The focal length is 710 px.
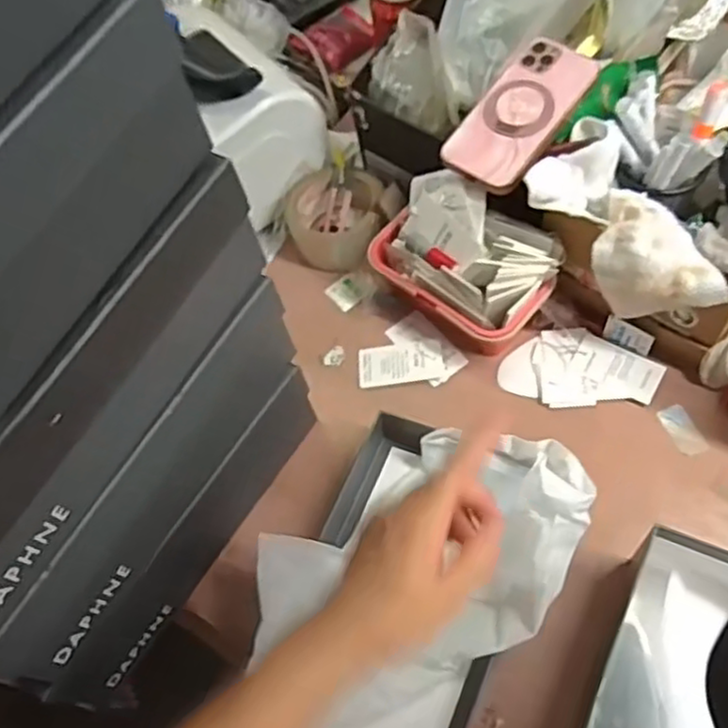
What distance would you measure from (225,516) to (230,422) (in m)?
0.115

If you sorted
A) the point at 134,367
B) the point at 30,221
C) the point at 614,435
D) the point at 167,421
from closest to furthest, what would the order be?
the point at 30,221
the point at 134,367
the point at 167,421
the point at 614,435

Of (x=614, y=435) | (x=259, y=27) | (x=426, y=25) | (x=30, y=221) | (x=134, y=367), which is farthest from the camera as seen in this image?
(x=259, y=27)

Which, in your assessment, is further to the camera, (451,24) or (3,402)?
(451,24)

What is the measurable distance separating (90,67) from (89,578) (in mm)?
298

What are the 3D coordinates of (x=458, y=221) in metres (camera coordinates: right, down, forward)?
(0.085, -0.122, 0.638)

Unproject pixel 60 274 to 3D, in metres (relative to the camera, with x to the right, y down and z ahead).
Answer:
(-0.142, -0.040, 0.365)

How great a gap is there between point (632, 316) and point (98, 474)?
0.427m

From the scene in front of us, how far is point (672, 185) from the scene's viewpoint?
61.0 centimetres

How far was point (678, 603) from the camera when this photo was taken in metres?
0.487

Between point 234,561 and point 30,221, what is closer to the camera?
point 30,221

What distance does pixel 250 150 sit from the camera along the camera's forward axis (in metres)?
0.695

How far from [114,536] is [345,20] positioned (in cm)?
69.8

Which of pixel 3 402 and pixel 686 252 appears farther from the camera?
pixel 686 252

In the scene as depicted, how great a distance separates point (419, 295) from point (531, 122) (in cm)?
17.2

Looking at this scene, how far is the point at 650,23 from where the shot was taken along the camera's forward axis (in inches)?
25.26

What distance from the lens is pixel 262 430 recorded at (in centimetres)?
62.4

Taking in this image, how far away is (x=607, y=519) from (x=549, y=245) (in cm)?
24.4

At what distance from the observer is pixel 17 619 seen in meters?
0.417

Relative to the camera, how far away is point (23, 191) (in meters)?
0.333

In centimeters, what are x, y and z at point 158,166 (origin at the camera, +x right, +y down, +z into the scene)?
(-10.4, -9.9, 39.9)

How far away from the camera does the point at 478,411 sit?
25.14 inches

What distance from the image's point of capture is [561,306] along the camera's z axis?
65.1 cm
